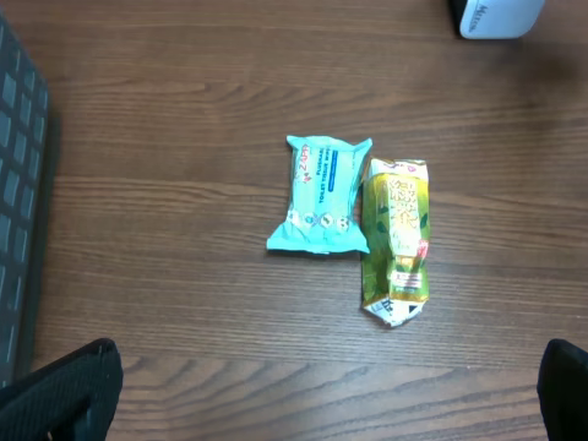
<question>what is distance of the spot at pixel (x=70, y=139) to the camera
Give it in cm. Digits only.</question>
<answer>41.9</answer>
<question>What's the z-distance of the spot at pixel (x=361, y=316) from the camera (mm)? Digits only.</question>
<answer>336</answer>
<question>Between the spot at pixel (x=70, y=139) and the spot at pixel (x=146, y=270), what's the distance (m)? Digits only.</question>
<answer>0.170</answer>
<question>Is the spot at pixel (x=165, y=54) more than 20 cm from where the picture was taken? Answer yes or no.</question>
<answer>yes</answer>
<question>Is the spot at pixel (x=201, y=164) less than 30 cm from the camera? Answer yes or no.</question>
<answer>no</answer>
